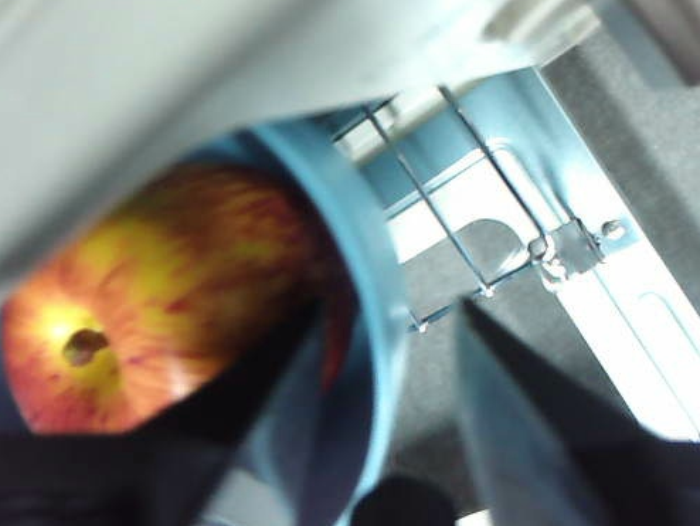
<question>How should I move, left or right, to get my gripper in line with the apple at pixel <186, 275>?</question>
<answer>left</answer>
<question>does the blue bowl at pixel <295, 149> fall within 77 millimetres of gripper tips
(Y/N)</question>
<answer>Y</answer>
